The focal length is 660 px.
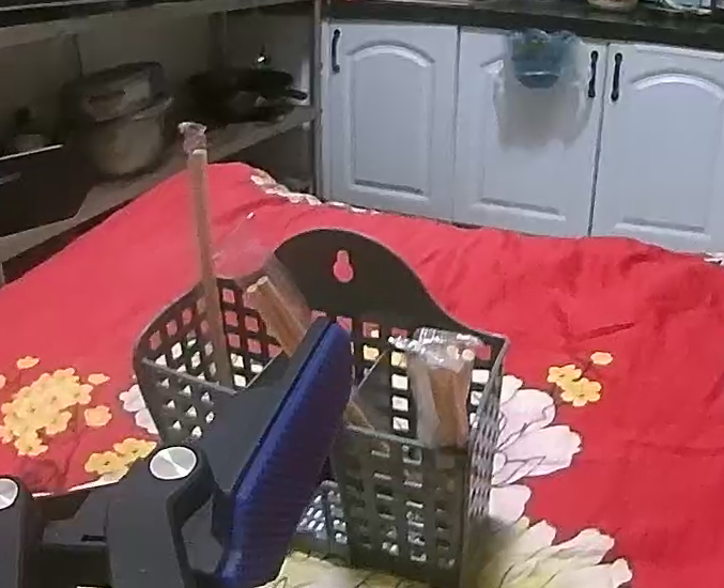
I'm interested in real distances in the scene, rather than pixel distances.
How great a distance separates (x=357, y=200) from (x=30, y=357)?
163.4 centimetres

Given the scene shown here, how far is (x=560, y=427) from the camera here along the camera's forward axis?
41.5 cm

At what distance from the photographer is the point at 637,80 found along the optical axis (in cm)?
151.9

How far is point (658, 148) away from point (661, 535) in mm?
1494

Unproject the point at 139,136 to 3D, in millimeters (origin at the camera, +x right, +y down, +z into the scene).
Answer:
(-488, -308, 1326)

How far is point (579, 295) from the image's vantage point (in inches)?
22.33

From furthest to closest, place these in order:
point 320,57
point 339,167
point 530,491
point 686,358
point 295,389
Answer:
point 339,167
point 320,57
point 686,358
point 530,491
point 295,389

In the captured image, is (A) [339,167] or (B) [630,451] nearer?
(B) [630,451]

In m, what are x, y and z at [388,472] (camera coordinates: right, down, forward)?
(0.009, 0.080, 0.290)

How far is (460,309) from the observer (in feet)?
1.831

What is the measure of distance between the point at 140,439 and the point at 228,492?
0.375 m

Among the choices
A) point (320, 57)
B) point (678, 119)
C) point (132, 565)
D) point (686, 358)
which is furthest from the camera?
point (320, 57)

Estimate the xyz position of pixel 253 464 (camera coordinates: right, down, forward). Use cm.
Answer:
(-1.6, 2.4, 9.0)

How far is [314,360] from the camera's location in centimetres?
11.3

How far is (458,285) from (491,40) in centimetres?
127.9

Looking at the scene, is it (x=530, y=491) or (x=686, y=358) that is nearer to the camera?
(x=530, y=491)

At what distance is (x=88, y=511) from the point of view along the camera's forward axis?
0.277ft

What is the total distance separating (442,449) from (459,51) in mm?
1619

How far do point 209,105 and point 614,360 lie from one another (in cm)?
158.2

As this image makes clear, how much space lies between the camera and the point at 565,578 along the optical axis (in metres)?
0.311

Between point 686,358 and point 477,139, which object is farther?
point 477,139

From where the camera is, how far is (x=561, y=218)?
5.935 feet

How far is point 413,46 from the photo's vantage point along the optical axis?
1752 millimetres
